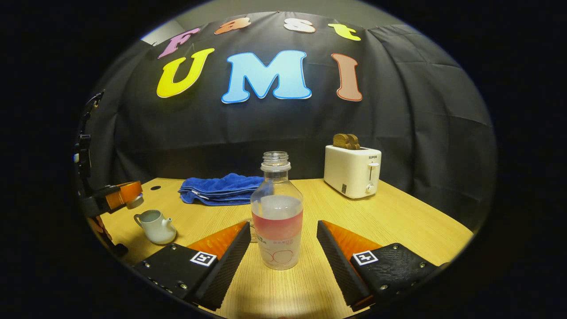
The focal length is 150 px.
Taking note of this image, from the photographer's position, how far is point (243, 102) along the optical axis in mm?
515

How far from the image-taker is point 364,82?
1.665ft

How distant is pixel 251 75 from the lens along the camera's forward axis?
0.488 metres

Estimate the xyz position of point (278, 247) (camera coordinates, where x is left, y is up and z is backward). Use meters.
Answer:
(0.007, -0.110, -0.139)

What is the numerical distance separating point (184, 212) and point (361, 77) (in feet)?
3.090

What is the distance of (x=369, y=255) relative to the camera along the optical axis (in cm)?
6.1

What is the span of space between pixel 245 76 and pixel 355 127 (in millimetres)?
543

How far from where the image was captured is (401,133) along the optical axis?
550mm

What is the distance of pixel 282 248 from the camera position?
0.140 meters

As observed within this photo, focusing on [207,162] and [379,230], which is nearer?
[379,230]

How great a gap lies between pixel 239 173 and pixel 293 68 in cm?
57.5

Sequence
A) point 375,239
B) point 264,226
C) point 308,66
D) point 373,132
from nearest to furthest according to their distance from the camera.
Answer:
point 264,226 < point 375,239 < point 308,66 < point 373,132

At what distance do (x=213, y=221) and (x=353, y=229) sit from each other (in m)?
0.319

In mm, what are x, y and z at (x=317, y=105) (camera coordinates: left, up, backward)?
(-134, 269, -530)

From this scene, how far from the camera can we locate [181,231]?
225mm

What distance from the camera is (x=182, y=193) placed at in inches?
15.10

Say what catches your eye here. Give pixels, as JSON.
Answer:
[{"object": "table", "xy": [398, 221]}, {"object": "lid", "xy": [134, 201]}]

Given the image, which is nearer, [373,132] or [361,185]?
[361,185]
